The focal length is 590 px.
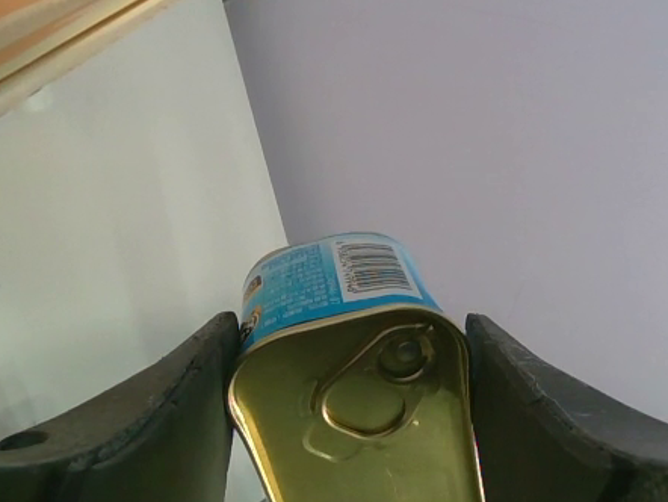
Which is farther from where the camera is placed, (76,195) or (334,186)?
(334,186)

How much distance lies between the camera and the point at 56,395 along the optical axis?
0.507 m

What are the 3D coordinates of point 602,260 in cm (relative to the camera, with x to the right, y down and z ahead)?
(35.2, 1.3, 75.3)

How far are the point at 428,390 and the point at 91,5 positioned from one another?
17.7 centimetres

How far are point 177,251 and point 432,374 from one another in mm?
583

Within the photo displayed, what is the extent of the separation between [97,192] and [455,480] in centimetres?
54.4

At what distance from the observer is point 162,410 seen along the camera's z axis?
89 millimetres

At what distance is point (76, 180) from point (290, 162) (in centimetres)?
40.9

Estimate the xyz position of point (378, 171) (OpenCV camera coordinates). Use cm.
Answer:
(6.7, -11.9, 88.2)

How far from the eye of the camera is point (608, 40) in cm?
72.8

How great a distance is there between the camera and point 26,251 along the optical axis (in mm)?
520

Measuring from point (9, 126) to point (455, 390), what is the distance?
0.533 meters

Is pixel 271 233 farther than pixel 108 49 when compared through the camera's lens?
Yes

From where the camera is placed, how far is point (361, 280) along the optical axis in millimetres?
142

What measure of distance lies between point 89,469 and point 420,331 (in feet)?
0.272

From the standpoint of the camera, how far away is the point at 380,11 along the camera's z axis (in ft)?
2.826

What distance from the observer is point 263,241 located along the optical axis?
83.7 cm

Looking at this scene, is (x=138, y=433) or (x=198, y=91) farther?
(x=198, y=91)

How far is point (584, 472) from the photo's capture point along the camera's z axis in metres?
0.065

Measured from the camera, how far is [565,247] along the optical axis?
77.2cm

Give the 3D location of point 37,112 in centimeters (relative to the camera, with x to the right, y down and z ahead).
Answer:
(-28.1, -13.1, 56.9)

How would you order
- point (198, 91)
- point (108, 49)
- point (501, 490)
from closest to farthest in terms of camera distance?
point (501, 490) < point (108, 49) < point (198, 91)

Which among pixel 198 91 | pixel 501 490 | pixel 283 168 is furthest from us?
pixel 283 168
